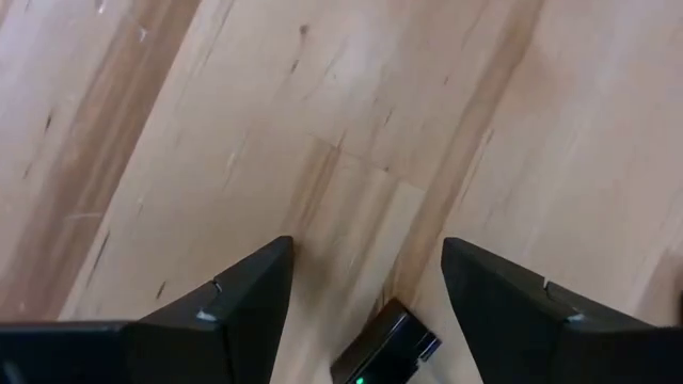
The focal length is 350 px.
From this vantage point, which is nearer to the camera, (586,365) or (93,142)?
(586,365)

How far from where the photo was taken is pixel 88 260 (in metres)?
0.101

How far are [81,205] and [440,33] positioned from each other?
121 mm

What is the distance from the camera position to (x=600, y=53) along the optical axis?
0.117 meters

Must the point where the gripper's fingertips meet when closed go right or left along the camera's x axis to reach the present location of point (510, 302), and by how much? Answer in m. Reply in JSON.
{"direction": "right", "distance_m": 0.025}

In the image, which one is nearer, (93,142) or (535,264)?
(93,142)

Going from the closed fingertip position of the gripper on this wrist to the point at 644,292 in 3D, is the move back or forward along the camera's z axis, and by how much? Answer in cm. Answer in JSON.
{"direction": "forward", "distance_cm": 1.9}

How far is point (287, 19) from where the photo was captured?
0.338ft

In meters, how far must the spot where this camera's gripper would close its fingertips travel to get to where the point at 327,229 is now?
0.017

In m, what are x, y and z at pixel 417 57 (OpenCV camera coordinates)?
(0.023, -0.044, 0.109)

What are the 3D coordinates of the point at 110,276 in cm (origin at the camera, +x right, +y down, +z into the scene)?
(-7.0, 2.5, 10.3)

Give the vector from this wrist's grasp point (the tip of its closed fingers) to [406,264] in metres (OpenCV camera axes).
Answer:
(0.011, 0.004, 0.006)

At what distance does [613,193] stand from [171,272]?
0.153 m

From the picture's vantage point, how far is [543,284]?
73 mm

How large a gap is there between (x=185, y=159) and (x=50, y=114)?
0.038 m

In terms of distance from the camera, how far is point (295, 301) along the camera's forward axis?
11.1 cm

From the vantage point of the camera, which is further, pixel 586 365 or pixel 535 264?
pixel 535 264

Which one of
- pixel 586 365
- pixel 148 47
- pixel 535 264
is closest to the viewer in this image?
pixel 586 365

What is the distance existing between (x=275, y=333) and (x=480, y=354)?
0.051 meters

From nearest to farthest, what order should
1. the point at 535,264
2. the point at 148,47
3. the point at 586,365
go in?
the point at 586,365
the point at 148,47
the point at 535,264

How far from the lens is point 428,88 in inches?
4.36

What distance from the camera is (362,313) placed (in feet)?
0.376

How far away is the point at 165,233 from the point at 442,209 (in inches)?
3.44

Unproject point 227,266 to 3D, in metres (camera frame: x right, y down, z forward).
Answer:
(-0.036, 0.022, 0.107)

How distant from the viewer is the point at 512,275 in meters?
0.077

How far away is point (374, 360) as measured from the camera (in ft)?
0.346

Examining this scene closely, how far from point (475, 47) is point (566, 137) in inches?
1.76
